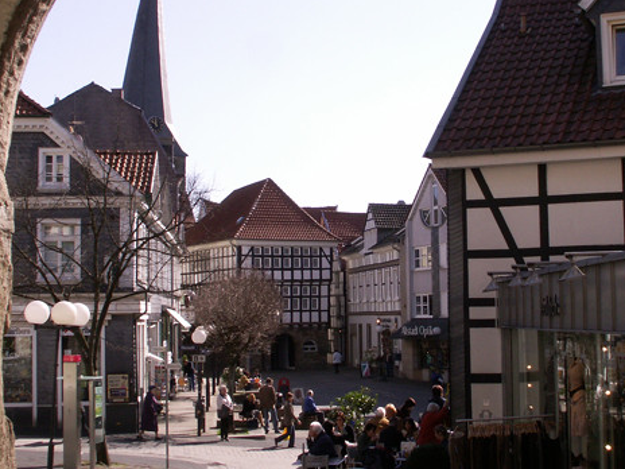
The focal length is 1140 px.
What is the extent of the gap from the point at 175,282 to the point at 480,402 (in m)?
37.5

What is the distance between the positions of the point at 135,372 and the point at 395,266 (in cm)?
2826

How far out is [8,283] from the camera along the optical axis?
13.3 ft

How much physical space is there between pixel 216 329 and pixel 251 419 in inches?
603

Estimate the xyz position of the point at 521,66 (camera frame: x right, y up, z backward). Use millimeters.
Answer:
(3348, 2681, -17965)

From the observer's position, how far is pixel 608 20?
17.1 meters

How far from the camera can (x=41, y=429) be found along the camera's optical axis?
29.6 meters

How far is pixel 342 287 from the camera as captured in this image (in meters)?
68.9

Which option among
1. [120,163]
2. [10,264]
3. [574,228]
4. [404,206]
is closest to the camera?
[10,264]

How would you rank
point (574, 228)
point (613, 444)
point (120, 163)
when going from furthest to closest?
point (120, 163), point (574, 228), point (613, 444)

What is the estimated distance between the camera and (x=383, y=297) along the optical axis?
6027 centimetres

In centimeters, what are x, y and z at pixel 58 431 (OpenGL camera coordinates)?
(-618, -481, -2827)

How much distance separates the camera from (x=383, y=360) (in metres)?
54.2

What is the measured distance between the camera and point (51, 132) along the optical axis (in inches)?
1202

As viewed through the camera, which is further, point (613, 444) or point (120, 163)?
point (120, 163)

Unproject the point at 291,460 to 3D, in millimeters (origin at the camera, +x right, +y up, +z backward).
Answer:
(-421, -4640, -23580)

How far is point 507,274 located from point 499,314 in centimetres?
58

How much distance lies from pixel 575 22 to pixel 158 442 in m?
14.8

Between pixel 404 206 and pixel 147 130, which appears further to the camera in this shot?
pixel 404 206

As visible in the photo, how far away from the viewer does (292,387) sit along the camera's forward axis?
163ft

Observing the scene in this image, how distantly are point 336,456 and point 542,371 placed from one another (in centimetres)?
378

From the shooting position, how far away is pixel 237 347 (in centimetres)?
4480

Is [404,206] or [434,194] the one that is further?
[404,206]
